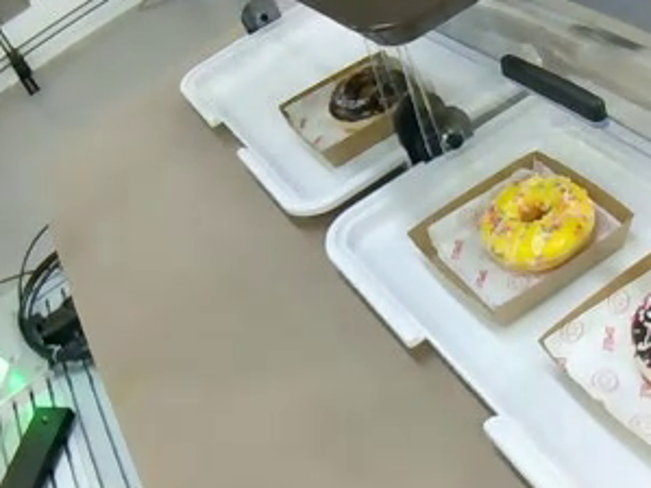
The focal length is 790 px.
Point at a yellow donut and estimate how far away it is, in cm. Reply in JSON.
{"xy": [538, 223], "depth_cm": 61.4}
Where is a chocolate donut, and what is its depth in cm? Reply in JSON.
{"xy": [364, 92], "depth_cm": 84.0}
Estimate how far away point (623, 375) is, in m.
0.516
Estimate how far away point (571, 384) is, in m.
0.538
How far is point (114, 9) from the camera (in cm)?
391.0
